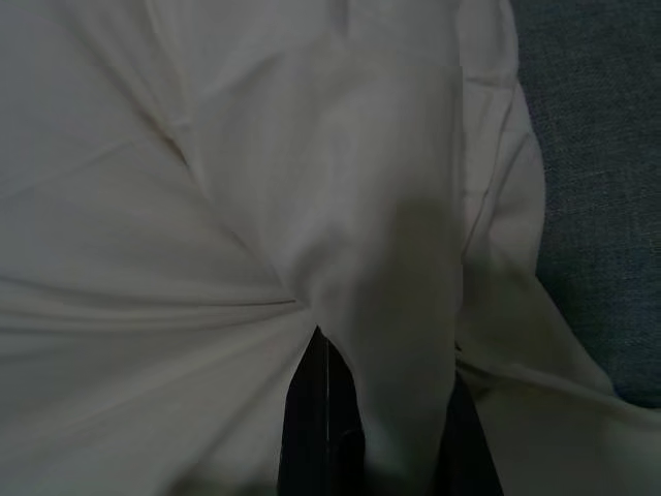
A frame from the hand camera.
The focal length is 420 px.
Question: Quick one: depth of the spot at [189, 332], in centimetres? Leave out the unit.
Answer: 10.7

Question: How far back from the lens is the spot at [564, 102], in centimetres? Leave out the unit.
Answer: 12.4

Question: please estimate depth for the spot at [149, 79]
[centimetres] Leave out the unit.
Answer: 9.8

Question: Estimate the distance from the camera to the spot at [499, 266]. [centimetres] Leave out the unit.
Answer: 10.3

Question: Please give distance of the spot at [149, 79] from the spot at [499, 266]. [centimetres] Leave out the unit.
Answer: 9.4

